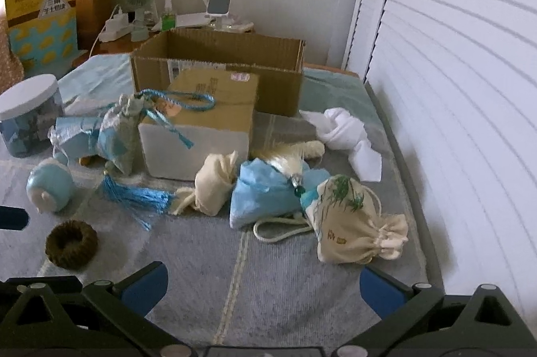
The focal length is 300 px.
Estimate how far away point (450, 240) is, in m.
0.23
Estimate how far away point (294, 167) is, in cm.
23.4
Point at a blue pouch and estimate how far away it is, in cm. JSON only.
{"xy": [265, 195], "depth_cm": 21.7}
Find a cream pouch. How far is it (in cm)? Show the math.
Pixel: (213, 183)
Edges: (201, 212), (209, 154)
Apparent size = √((209 − 201)² + (212 − 154)²) = 59 px
Actual size ≈ 4.7 cm
Distance from the camera = focal length × actual size ÷ apparent size = 300 × 4.7 ÷ 59 = 23.9 cm
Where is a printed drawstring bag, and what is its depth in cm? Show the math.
Pixel: (349, 227)
Edges: (356, 263), (357, 181)
Apparent size = √((357 − 356)² + (263 − 181)²) = 82 px
Actual size ≈ 6.1 cm
Distance from the camera = focal length × actual size ÷ apparent size = 300 × 6.1 ÷ 82 = 22.3 cm
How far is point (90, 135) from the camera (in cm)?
25.4
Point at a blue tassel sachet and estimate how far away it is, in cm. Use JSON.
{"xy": [119, 141], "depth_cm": 24.7}
